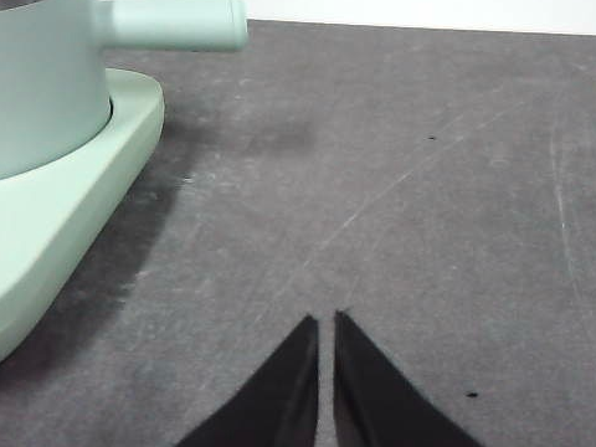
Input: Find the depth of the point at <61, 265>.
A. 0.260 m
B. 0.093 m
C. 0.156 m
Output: A. 0.260 m
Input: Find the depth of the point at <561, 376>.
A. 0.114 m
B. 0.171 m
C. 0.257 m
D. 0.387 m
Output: C. 0.257 m
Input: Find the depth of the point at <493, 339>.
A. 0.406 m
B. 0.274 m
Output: B. 0.274 m
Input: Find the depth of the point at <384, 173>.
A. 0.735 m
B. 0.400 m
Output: B. 0.400 m
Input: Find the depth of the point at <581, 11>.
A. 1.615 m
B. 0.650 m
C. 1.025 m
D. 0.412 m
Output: B. 0.650 m
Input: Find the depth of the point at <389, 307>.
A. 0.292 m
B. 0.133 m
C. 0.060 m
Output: A. 0.292 m
